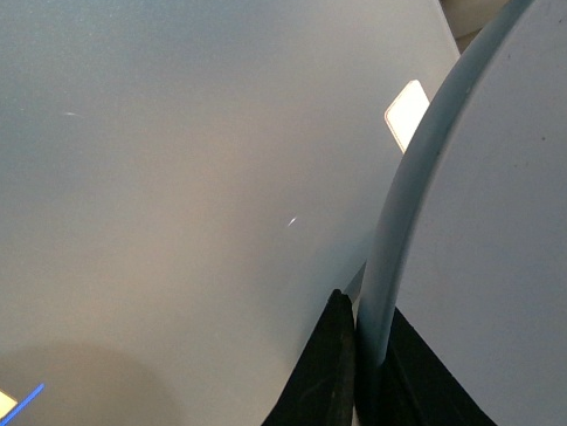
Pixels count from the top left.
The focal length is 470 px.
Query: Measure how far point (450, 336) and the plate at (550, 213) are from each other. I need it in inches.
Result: 2.0 inches.
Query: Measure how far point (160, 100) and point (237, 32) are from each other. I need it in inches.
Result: 3.8 inches.
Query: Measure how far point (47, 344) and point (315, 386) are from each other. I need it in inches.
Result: 12.6 inches.
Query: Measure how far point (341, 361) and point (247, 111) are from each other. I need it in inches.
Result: 14.3 inches.
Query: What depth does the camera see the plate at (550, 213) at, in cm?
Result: 13.5 centimetres.
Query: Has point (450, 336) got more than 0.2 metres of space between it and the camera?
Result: Nope.
